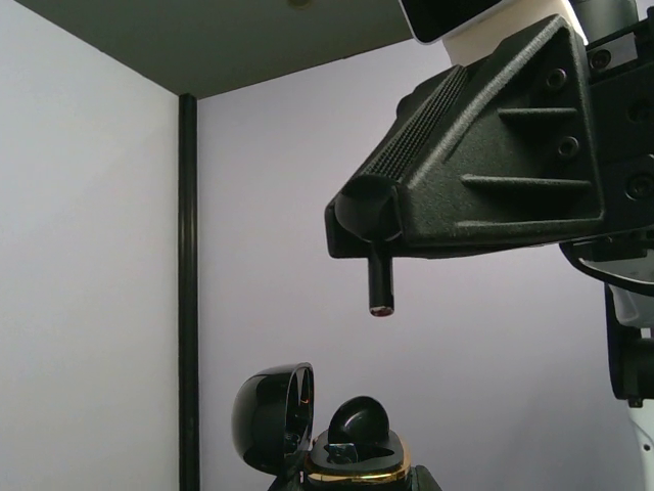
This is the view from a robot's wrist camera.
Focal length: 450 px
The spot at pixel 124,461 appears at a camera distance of 0.787 meters.
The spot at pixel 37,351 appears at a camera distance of 0.682 meters.
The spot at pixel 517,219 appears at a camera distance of 0.110 meters.
